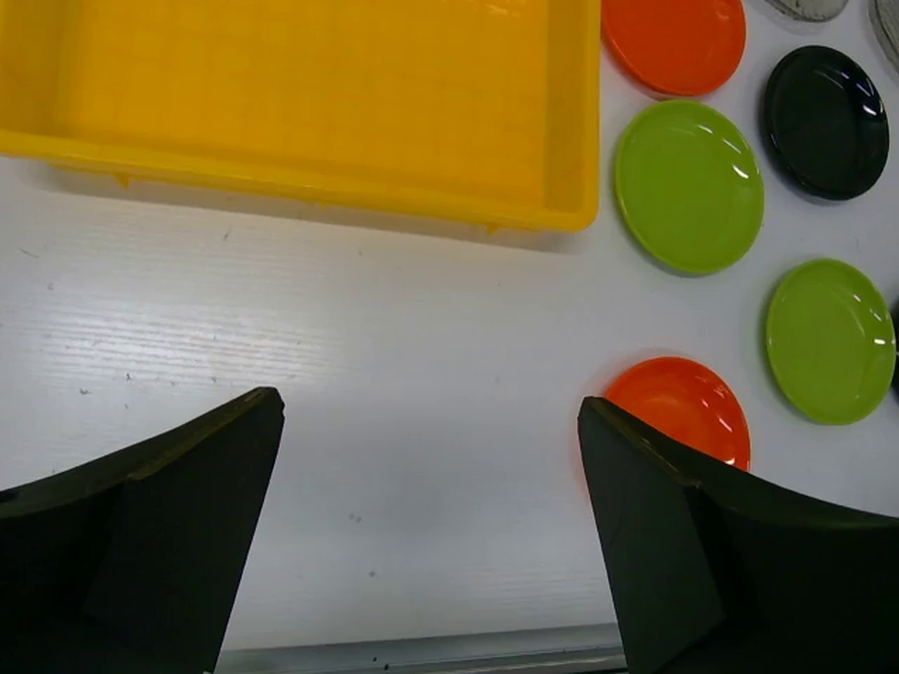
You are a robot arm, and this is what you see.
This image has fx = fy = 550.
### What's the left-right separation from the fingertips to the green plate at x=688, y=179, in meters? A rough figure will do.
right: 0.21 meters

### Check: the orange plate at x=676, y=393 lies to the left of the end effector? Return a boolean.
false

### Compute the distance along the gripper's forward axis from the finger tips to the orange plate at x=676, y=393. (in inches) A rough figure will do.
7 inches

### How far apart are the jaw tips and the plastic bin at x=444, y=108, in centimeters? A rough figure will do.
33 centimeters

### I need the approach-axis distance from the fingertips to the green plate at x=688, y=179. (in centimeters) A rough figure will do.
33 centimeters

